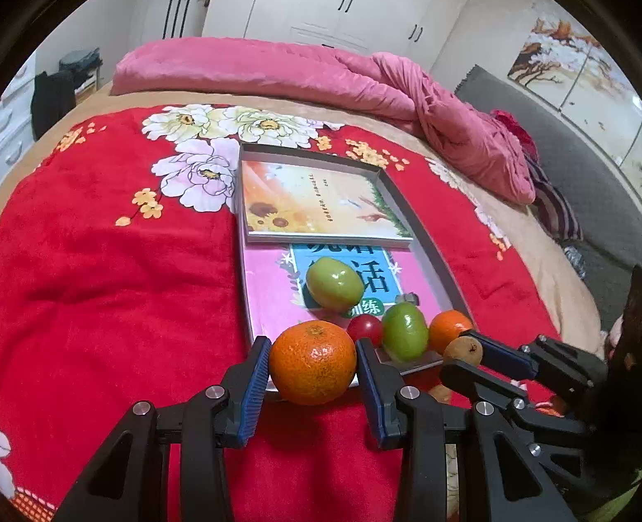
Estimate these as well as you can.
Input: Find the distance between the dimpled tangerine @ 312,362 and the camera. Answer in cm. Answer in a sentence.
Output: As far as I can tell, the dimpled tangerine @ 312,362 is 9.7 centimetres from the camera.
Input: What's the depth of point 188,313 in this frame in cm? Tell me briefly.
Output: The scene depth at point 188,313 is 17.8 centimetres.
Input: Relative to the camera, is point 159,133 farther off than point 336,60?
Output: No
